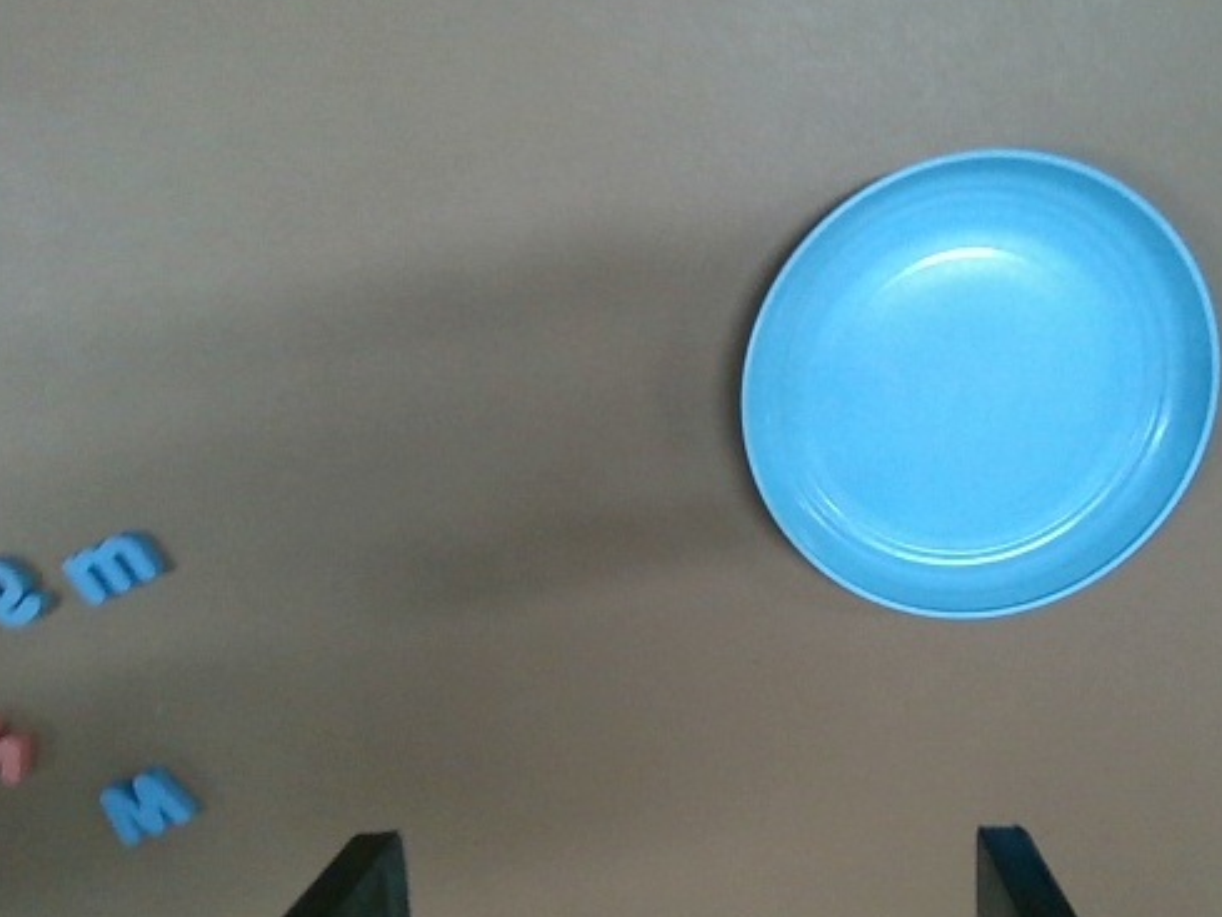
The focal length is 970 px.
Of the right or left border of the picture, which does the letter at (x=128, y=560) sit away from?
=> Right
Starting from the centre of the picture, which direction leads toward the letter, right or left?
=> Left
